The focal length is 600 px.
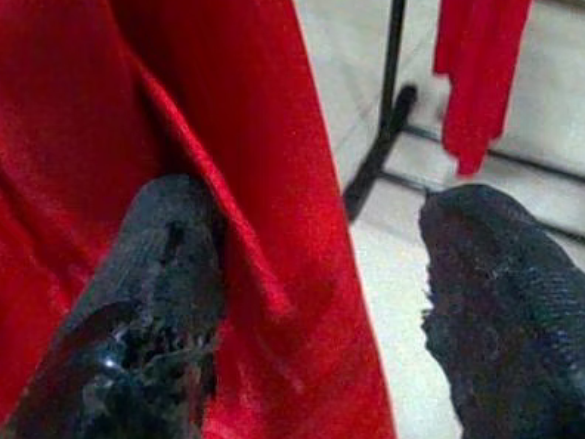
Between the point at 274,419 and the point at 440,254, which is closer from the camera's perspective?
the point at 440,254

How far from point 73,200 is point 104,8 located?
0.109 ft

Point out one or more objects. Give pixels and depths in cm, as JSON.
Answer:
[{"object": "fabric", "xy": [33, 42], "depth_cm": 8.1}]

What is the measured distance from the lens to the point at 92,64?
85 mm

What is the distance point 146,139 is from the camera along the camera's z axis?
0.310 feet

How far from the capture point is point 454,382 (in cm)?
8.5

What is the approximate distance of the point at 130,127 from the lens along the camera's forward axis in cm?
9.2

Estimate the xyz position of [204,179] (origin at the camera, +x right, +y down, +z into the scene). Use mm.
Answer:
(-14, -6, 90)

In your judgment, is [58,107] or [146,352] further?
[58,107]

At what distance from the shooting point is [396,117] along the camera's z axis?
1.154 meters

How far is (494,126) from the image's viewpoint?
90.9cm

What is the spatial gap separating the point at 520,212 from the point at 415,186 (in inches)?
38.29

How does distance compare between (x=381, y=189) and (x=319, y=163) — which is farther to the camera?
(x=381, y=189)

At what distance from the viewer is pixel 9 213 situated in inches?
4.13

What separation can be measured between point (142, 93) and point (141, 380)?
0.047 metres

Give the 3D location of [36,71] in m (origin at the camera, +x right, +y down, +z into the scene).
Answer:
(-0.037, -0.021, 0.083)

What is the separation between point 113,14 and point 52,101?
1.6 centimetres

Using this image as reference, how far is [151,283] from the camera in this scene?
0.225ft
